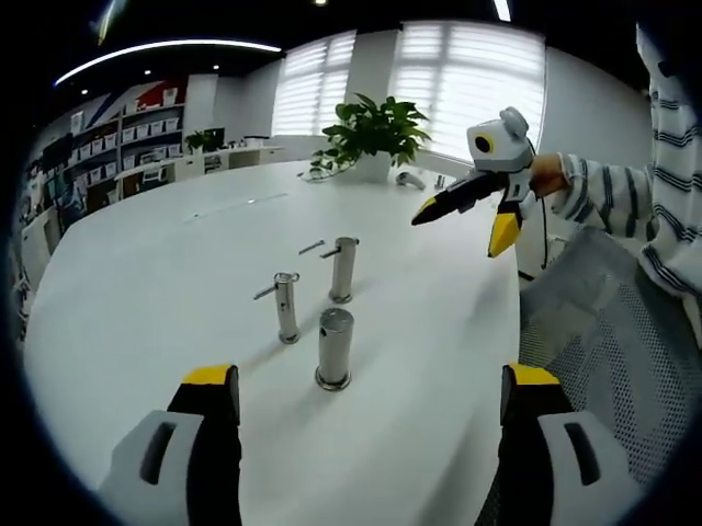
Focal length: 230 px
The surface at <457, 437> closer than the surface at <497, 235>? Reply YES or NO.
YES
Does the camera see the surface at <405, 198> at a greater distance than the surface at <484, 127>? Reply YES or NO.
YES
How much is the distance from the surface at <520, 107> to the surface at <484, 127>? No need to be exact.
~2.43m
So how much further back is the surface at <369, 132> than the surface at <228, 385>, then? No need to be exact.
~0.67m
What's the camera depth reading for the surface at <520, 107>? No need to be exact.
~1.54m
